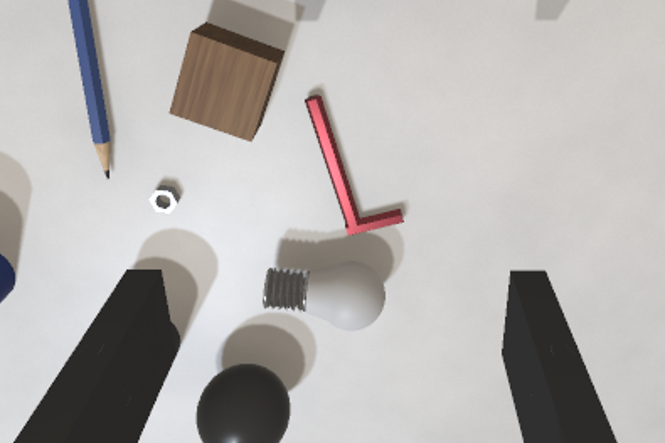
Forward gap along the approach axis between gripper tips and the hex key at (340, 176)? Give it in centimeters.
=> 10.4 cm.
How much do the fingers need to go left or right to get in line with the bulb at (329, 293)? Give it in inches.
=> Best guess: 0.4 in to the left.
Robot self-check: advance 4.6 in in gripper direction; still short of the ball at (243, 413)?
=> no
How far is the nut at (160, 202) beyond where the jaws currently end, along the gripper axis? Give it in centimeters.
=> It's 10.7 cm.
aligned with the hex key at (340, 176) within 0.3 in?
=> no
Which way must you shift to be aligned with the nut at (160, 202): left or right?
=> Left for the nut at (160, 202).
